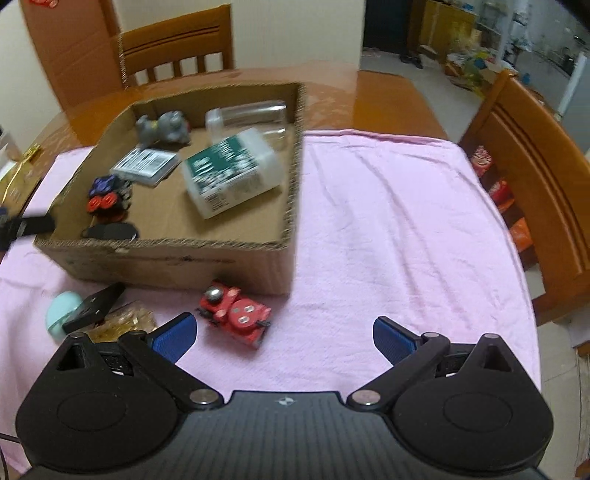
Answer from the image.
When packing a bag, which of the red toy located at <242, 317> or the cardboard box located at <244, 247> is the bulkier item to fit in?

the cardboard box

The cardboard box located at <244, 247> is bigger than the red toy in real life: true or false?

true

For a grab at the centre of this view, which way would the grab be too far relative to the pink cloth located at <402, 235>, left or right?

left

